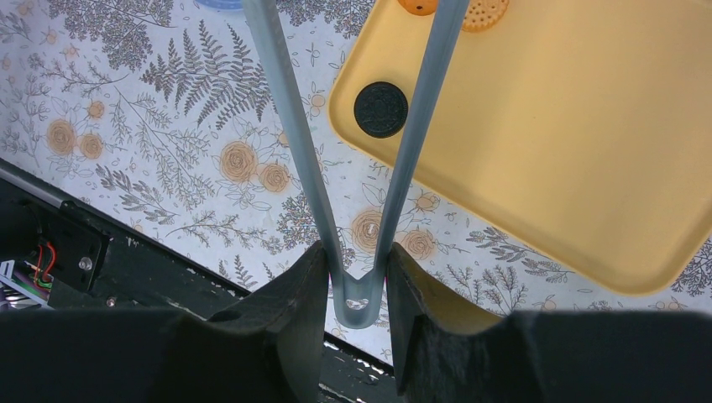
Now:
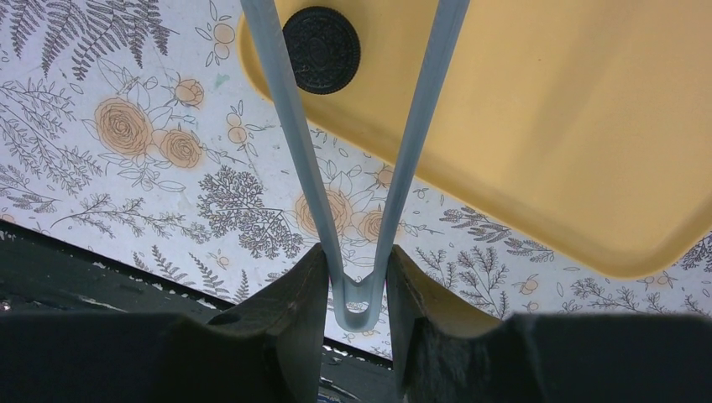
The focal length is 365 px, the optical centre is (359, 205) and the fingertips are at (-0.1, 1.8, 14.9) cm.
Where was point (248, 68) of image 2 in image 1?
[332, 122]
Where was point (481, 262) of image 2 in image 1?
[503, 280]
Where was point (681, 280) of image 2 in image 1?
[691, 306]
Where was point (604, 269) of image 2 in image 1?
[615, 289]
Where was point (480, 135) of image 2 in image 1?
[496, 171]
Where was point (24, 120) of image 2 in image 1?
[174, 156]
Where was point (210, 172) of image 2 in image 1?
[292, 196]
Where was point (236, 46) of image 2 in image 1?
[325, 108]
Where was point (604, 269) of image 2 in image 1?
[614, 288]
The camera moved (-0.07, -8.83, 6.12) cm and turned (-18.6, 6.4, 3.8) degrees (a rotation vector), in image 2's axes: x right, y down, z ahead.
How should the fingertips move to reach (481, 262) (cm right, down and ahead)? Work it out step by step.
Match in image 1: (503, 280)
Lens distortion: small
Without the rotation = (503, 280) rotated by (18.6, -6.4, -3.8) degrees = (457, 152)
Disparity in y = 152 - 262 = -110 px
Pixels from centre = 152 - 205 = -53 px
Depth = (focal length · move down - pixels from centre · move ahead) / disparity = (365 · (-8.83) - (-53) · 6.12) / (-110) = (-3222.95 - (-324.36)) / (-110) = -2898.59 / (-110) = 26.4 cm
Right of the camera = (x - centre x) · depth / focal length = (481 - 359) · 26.4 / 365 = 8.8 cm
Down from the camera = (y - centre y) · depth / focal length = (262 - 205) · 26.4 / 365 = 4.1 cm
From the fingertips = (right, down, depth) - fingertips = (8.8, 4.1, 26.4) - (-0.1, 1.8, 14.9) = (8.9, 2.3, 11.5) cm
Between the fingers? no
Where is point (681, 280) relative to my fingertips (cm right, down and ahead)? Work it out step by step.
Match in image 1: (691, 306)
Lens distortion: small
Without the rotation = (691, 306) rotated by (18.6, -6.4, -3.8) degrees = (618, 163)
Disparity in y = 163 - 280 = -117 px
Pixels from centre = 163 - 205 = -42 px
Depth = (focal length · move down - pixels from centre · move ahead) / disparity = (365 · (-8.83) - (-42) · 6.12) / (-117) = (-3222.95 - (-257.04)) / (-117) = -2965.91 / (-117) = 25.3 cm
Right of the camera ≈ 22.7 cm
Down from the camera ≈ 5.2 cm
From the fingertips = (right, down, depth) - fingertips = (22.7, 5.2, 25.3) - (-0.1, 1.8, 14.9) = (22.8, 3.4, 10.4) cm
Between the fingers? no
